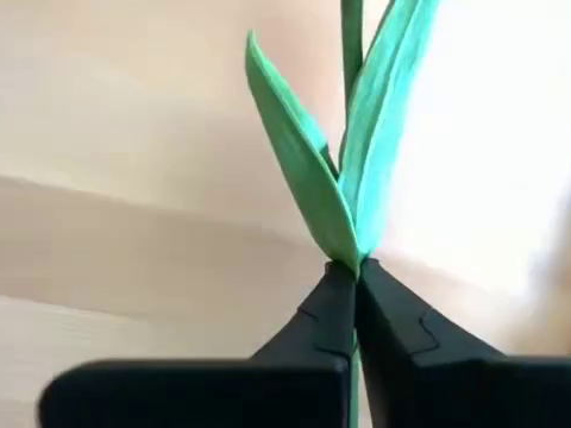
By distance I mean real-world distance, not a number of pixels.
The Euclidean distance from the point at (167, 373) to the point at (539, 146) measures 8.9 inches.
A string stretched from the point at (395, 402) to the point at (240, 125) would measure 5.9 inches.
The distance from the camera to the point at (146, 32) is 7.2 inches.
